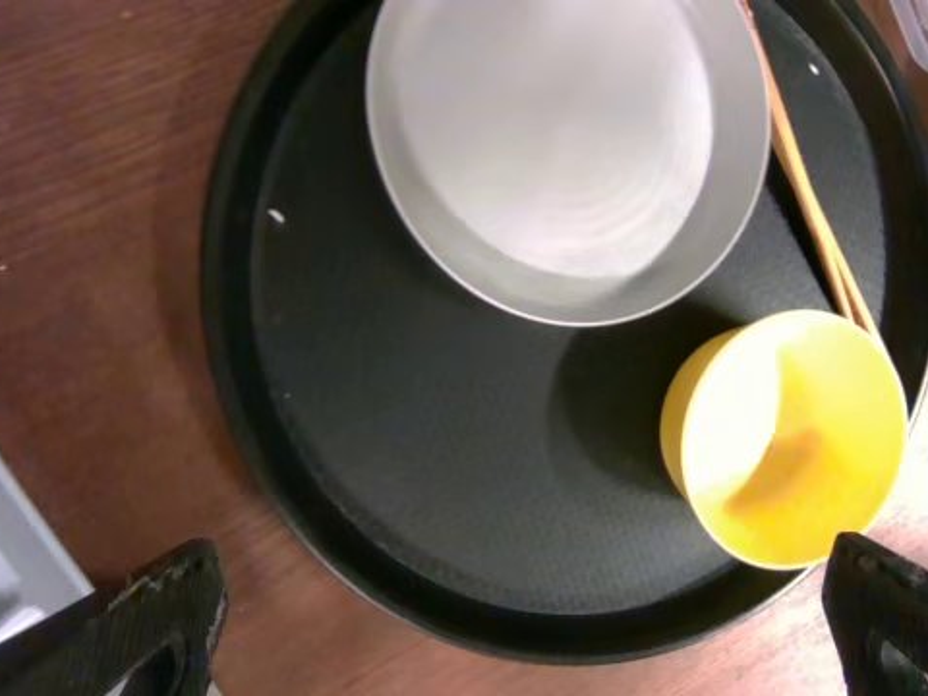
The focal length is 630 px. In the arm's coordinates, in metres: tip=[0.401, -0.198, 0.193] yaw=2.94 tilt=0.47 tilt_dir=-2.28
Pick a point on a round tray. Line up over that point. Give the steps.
Round tray: at (443, 424)
Spot straight below the gripper: (421, 402)
Gap right in the image ≈ 0.010 m
Gap up in the image ≈ -0.011 m
Image right, in the arm's axes = (cos(yaw), sin(yaw)) = (cos(2.94), sin(2.94)) = (-0.980, 0.200)
Image up, in the arm's axes = (-sin(yaw), cos(yaw)) = (-0.200, -0.980)
Move = gap right × image right + gap up × image up = 0.010 × (-0.980, 0.200) + (-0.011) × (-0.200, -0.980) = (-0.008, 0.013) m
New position = tip + move = (0.401, -0.198) + (-0.008, 0.013) = (0.393, -0.185) m
Length of the move = √((-0.008)² + 0.013²) = 0.015 m
Lined up to begin with (within 0.02 m)? 0.015 < 0.02, so yes
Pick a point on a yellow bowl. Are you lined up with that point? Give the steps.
Yellow bowl: at (783, 416)
Spot straight below the gripper: (421, 402)
Gap right in the image ≈ 0.190 m
Gap up in the image ≈ -0.012 m
Image right, in the arm's axes = (cos(yaw), sin(yaw)) = (cos(2.94), sin(2.94)) = (-0.980, 0.200)
Image up, in the arm's axes = (-sin(yaw), cos(yaw)) = (-0.200, -0.980)
Move = gap right × image right + gap up × image up = 0.190 × (-0.980, 0.200) + (-0.012) × (-0.200, -0.980) = (-0.184, 0.050) m
New position = tip + move = (0.401, -0.198) + (-0.184, 0.050) = (0.217, -0.148) m
Length of the move = √((-0.184)² + 0.050²) = 0.191 m
Lined up (within 0.02 m)? 0.191 ≥ 0.02, so no
